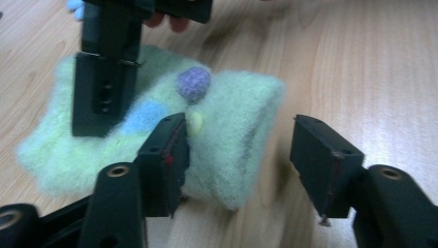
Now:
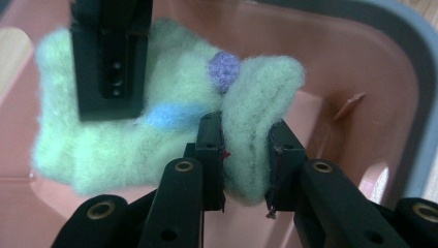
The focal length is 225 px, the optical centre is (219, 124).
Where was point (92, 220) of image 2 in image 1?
on the gripper
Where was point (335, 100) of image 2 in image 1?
out of view
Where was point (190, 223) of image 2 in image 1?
on the gripper
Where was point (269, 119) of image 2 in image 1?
moved
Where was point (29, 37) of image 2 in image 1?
out of view
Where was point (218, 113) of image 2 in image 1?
moved
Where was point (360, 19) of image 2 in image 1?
out of view
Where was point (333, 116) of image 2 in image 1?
out of view
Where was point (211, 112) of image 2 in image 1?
moved
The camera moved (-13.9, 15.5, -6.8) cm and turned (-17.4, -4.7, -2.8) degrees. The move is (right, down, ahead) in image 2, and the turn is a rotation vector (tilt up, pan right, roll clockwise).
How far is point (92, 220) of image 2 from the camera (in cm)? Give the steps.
Match in image 1: it moves with the camera, so can't triangulate
Estimated depth ≈ 5.3 cm
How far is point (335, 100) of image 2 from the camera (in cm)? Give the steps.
Match in image 1: out of view, so can't triangulate
Estimated depth ≈ 15.2 cm
